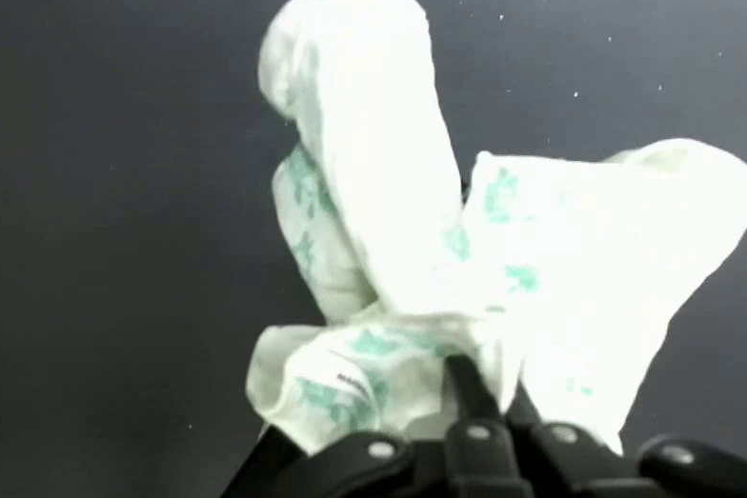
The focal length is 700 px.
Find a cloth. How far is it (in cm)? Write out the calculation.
Location: (536, 279)
Edges: (273, 181), (647, 366)
Apparent span = √((647 - 273)² + (366 - 181)²) = 417 px
Physical span ≈ 10.3 cm
Depth = focal length × physical span / apparent span = 700 × 10.3 / 417 = 17.3 cm
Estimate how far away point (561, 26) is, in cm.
35.6
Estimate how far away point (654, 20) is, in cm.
35.9
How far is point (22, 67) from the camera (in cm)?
33.8
